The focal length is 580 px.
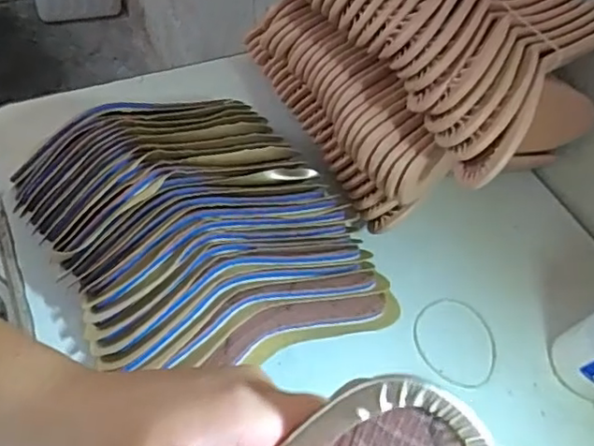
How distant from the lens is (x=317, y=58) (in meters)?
0.513

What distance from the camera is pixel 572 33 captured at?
484mm

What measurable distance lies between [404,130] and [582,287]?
0.772ft

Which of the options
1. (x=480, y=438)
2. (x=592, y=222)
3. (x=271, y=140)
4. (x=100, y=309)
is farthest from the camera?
(x=592, y=222)

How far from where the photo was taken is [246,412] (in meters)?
0.213

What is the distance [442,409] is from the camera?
19.7 centimetres

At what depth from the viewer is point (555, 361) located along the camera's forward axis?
53.1 cm

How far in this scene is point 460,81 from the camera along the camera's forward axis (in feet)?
1.338

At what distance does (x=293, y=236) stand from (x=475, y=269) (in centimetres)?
18.3

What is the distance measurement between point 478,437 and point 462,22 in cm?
30.5

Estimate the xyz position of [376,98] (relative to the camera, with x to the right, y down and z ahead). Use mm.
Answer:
(60, -101, 478)

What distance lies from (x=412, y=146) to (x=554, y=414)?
237 millimetres

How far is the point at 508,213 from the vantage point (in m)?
0.607

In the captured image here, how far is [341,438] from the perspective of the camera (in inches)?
8.16

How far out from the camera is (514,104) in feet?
1.342

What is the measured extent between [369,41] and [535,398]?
309 millimetres

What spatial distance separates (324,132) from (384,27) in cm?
14.1

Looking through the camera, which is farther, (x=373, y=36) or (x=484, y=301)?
(x=484, y=301)

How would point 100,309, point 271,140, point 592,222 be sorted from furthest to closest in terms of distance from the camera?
1. point 592,222
2. point 271,140
3. point 100,309

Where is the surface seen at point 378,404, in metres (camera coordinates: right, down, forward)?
(0.024, 0.057, 0.202)

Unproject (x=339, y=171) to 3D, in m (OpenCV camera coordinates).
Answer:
(0.034, -0.049, 0.548)
